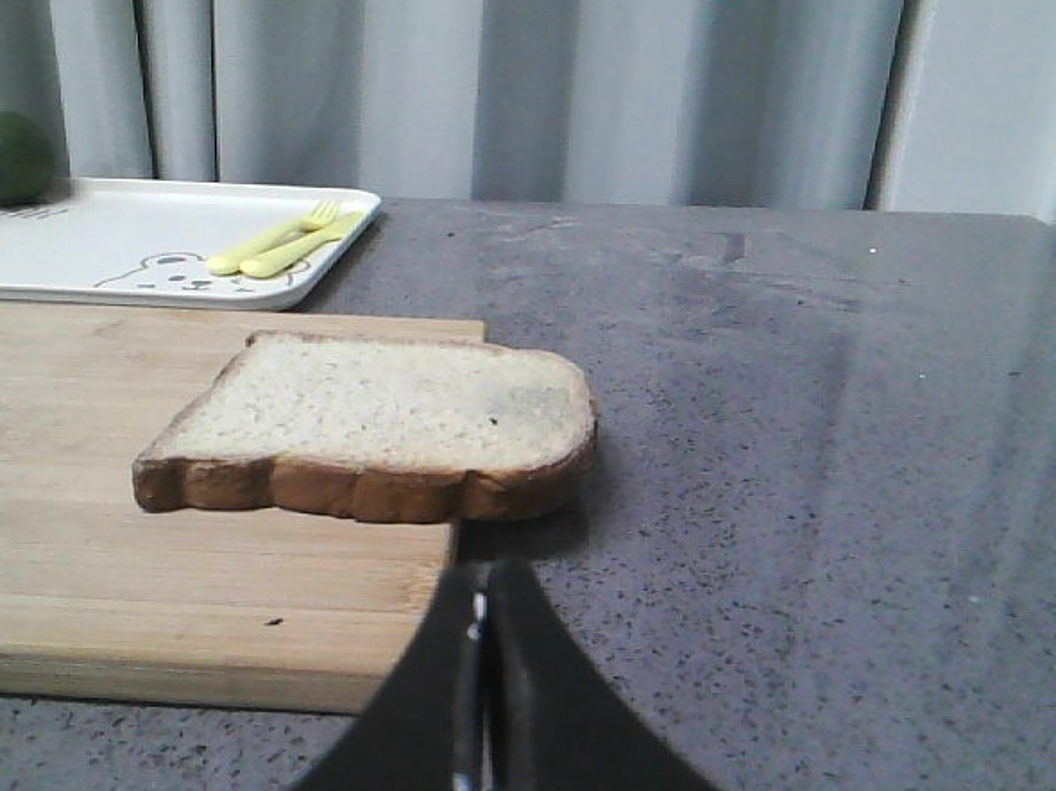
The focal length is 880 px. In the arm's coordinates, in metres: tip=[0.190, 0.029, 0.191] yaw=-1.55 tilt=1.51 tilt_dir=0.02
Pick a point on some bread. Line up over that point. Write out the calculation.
Bread: at (366, 428)
Where the gripper would land: below the picture
Gap right in the picture ≈ -0.043 m
Gap up in the picture ≈ 0.164 m
Picture right, in the arm's axes = (cos(yaw), sin(yaw)) = (cos(-1.55), sin(-1.55)) = (0.021, -1.000)
Picture up, in the arm's axes = (-sin(yaw), cos(yaw)) = (1.000, 0.021)
Move = gap right × picture right + gap up × picture up = -0.043 × (0.021, -1.000) + 0.164 × (1.000, 0.021) = (0.163, 0.046) m
Target = tip + move = (0.190, 0.029) + (0.163, 0.046) = (0.353, 0.075) m
Distance to move = √(0.163² + 0.046²) = 0.169 m
Lined up to begin with (within 0.02 m)? 0.169 ≥ 0.02, so no
